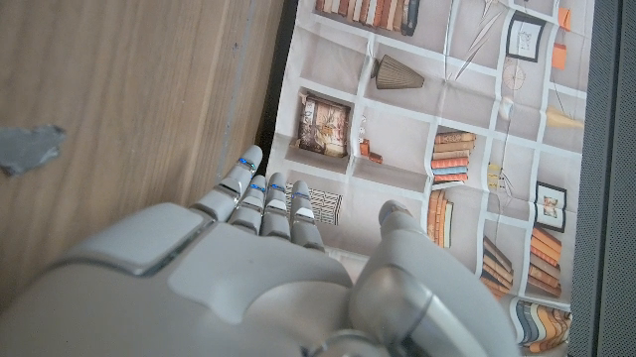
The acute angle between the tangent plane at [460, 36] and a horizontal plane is 89 degrees.
